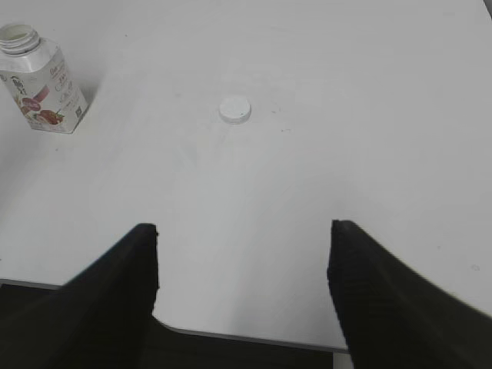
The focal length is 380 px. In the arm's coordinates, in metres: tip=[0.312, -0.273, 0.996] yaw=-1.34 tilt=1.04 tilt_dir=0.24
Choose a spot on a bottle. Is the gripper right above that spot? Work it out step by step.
Bottle: pixel (34, 73)
Going straight down, the gripper lands at: (246, 364)
Gap right in the image ≈ -0.215 m
Gap up in the image ≈ 0.268 m
Image right, in the arm's axes = (cos(yaw), sin(yaw)) = (cos(-1.34), sin(-1.34)) = (0.229, -0.973)
Image up, in the arm's axes = (-sin(yaw), cos(yaw)) = (0.973, 0.229)
Move = gap right · image right + gap up · image up = -0.215 · (0.229, -0.973) + 0.268 · (0.973, 0.229) = (0.212, 0.271) m
New position = tip + move = (0.312, -0.273) + (0.212, 0.271) = (0.524, -0.002) m
Length of the move = √(0.212² + 0.271²) = 0.344 m
Lined up (within 0.02 m)? 0.344 ≥ 0.02, so no
